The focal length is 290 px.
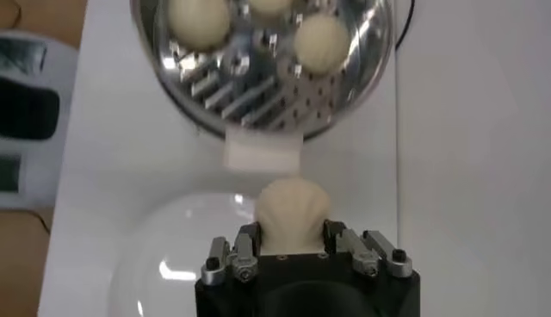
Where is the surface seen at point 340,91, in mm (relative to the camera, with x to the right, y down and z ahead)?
(85, -96, 392)

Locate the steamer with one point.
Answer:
[267,65]

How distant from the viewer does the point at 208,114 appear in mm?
313

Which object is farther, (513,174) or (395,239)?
(395,239)

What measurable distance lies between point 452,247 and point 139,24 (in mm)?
491

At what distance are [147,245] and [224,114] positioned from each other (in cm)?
24.8

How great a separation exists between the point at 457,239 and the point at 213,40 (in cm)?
43.3

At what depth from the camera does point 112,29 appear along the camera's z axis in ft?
1.615

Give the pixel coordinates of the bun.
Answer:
(294,211)

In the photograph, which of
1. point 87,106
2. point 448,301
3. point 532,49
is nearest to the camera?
point 532,49

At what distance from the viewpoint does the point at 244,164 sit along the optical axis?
1.029 ft

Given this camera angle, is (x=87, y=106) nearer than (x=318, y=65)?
No

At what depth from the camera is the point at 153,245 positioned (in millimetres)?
445

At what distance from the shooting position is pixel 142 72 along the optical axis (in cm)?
49.2

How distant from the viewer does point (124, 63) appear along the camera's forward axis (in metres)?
0.488

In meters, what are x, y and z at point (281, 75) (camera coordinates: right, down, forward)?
(0.003, -0.116, 0.384)

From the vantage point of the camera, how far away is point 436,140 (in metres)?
0.462

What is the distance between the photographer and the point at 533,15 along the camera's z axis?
0.321 m
